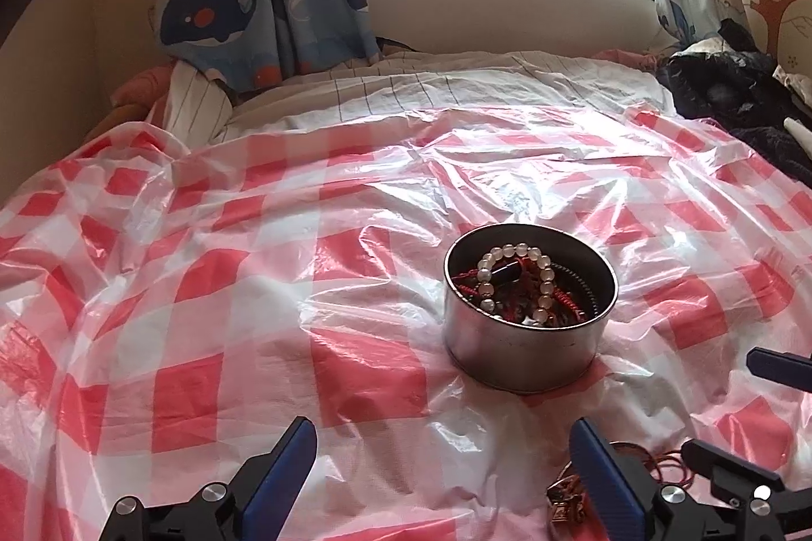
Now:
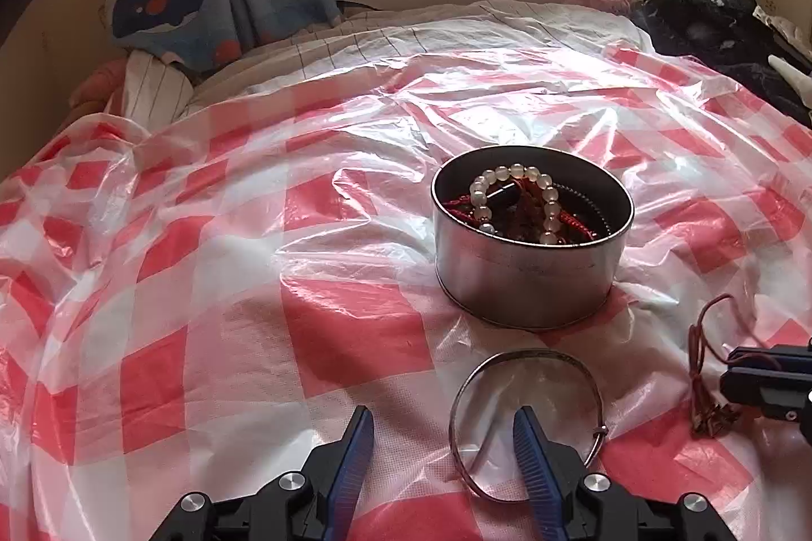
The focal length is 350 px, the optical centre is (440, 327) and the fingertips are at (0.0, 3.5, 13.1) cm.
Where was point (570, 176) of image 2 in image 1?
[569, 255]
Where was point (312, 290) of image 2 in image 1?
[336, 340]
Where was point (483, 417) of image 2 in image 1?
[467, 462]
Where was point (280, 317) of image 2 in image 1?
[307, 358]
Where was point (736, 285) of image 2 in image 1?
[711, 361]
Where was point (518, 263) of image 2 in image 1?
[509, 339]
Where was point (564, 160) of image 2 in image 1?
[565, 240]
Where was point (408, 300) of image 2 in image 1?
[416, 356]
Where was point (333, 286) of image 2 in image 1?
[354, 338]
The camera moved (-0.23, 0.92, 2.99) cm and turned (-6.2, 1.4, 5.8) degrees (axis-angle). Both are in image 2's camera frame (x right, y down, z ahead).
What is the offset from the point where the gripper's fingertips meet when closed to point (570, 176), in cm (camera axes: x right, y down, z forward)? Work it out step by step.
Same point in image 1: (569, 255)
Lens distortion: too large to triangulate
Estimated depth ≈ 17.3 cm
Right of the camera ≈ 7.3 cm
Down from the camera ≈ -8.4 cm
Offset = (right, down, depth) - fingertips = (7.3, -8.4, 17.3) - (0.0, 3.5, 13.1) = (7.3, -11.9, 4.2) cm
If I closed now, would that point be between the fingertips? no
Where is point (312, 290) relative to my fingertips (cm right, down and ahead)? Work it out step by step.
Same point in image 1: (336, 340)
Lens distortion: too large to triangulate
Estimated depth ≈ 14.2 cm
Right of the camera ≈ -5.4 cm
Down from the camera ≈ -1.6 cm
Offset = (right, down, depth) - fingertips = (-5.4, -1.6, 14.2) - (0.0, 3.5, 13.1) = (-5.4, -5.1, 1.1) cm
If I closed now, would that point be between the fingertips? no
